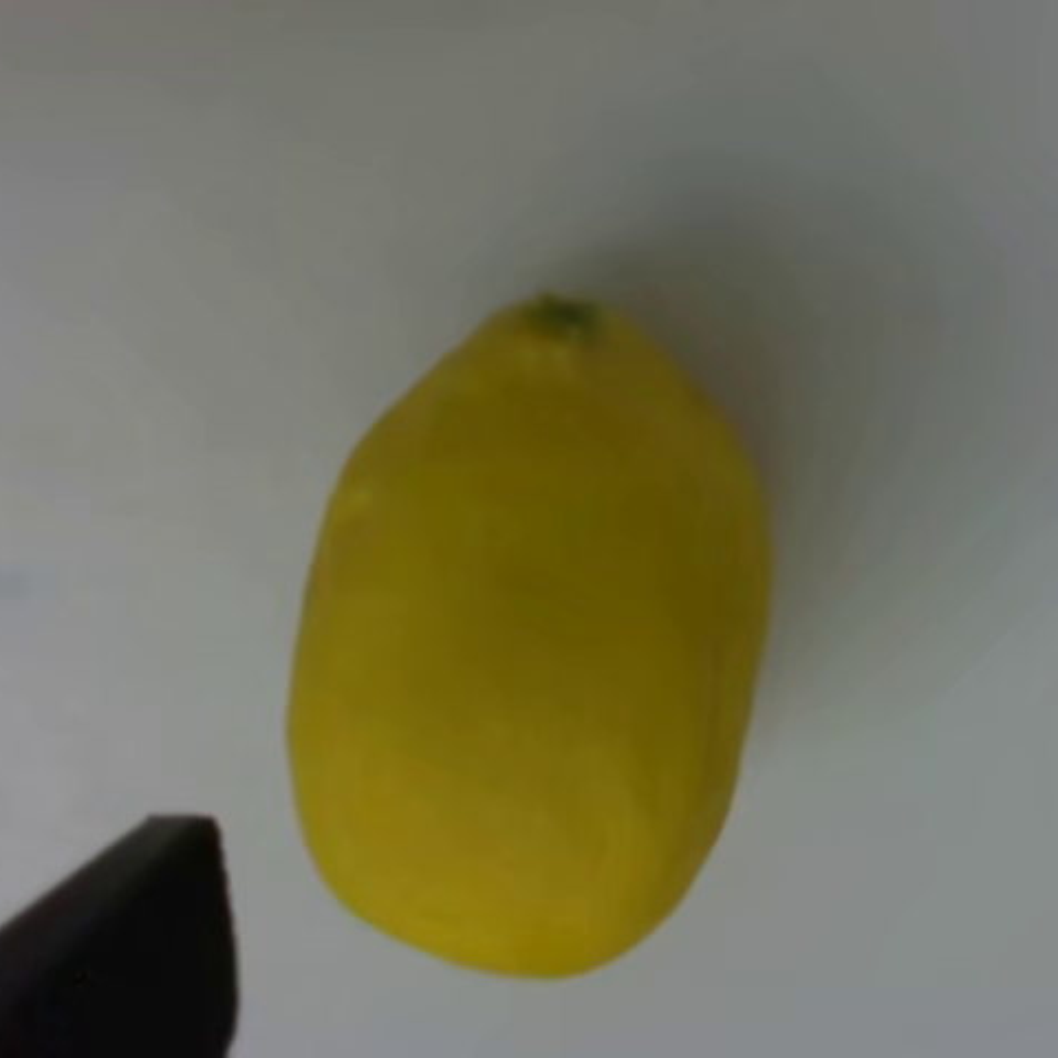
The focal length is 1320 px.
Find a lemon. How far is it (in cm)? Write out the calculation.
Pixel: (527, 651)
Opposite edges: (458, 962), (606, 310)
Size in pixels = sqrt((606 - 458)**2 + (962 - 310)**2) = 669 px
Physical size ~ 7.9 cm
Distance from the camera = focal length * physical size / size in pixels = 1320 * 7.9 / 669 = 15.6 cm
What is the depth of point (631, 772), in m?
0.147
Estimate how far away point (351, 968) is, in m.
0.223
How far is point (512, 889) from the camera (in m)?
0.147
